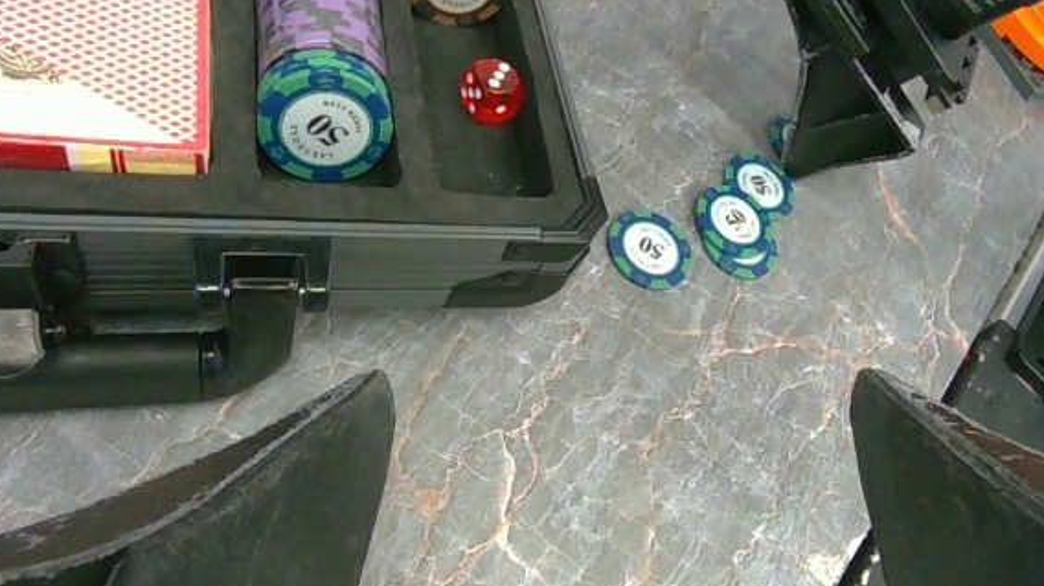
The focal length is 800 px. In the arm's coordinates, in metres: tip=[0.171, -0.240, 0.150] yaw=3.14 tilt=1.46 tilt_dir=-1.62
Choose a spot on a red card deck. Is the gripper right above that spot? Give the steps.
Red card deck: at (32, 68)
Spot straight below the gripper: (463, 567)
Gap right in the picture ≈ -0.141 m
Gap up in the picture ≈ 0.097 m
Picture right, in the arm's axes = (cos(yaw), sin(yaw)) = (cos(3.14), sin(3.14)) = (-1.000, 0.002)
Picture up, in the arm's axes = (-sin(yaw), cos(yaw)) = (-0.002, -1.000)
Move = gap right · picture right + gap up · picture up = -0.141 · (-1.000, 0.002) + 0.097 · (-0.002, -1.000) = (0.141, -0.097) m
Goal = tip + move = (0.171, -0.240) + (0.141, -0.097) = (0.312, -0.337) m
Distance to move = √(0.141² + (-0.097)²) = 0.171 m
Lined up (within 0.02 m)? 0.171 ≥ 0.02, so no
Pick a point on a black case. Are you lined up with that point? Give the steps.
Black case: at (15, 258)
Spot straight below the gripper: (463, 567)
Gap right in the picture ≈ -0.128 m
Gap up in the picture ≈ 0.045 m
Picture right, in the arm's axes = (cos(yaw), sin(yaw)) = (cos(3.14), sin(3.14)) = (-1.000, 0.002)
Picture up, in the arm's axes = (-sin(yaw), cos(yaw)) = (-0.002, -1.000)
Move = gap right · picture right + gap up · picture up = -0.128 · (-1.000, 0.002) + 0.045 · (-0.002, -1.000) = (0.128, -0.045) m
Goal = tip + move = (0.171, -0.240) + (0.128, -0.045) = (0.299, -0.285) m
Distance to move = √(0.128² + (-0.045)²) = 0.136 m
Lined up (within 0.02 m)? 0.136 ≥ 0.02, so no
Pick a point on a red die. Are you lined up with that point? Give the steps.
Red die: at (491, 83)
Spot straight below the gripper: (463, 567)
Gap right in the picture ≈ -0.019 m, after correcting for the viewing angle (in raw pixels, the point is right of the landing spot)
Gap up in the picture ≈ 0.156 m
Picture right, in the arm's axes = (cos(yaw), sin(yaw)) = (cos(3.14), sin(3.14)) = (-1.000, 0.002)
Picture up, in the arm's axes = (-sin(yaw), cos(yaw)) = (-0.002, -1.000)
Move = gap right · picture right + gap up · picture up = -0.019 · (-1.000, 0.002) + 0.156 · (-0.002, -1.000) = (0.019, -0.156) m
Goal = tip + move = (0.171, -0.240) + (0.019, -0.156) = (0.190, -0.396) m
Distance to move = √(0.019² + (-0.156)²) = 0.157 m
Lined up (within 0.02 m)? 0.157 ≥ 0.02, so no
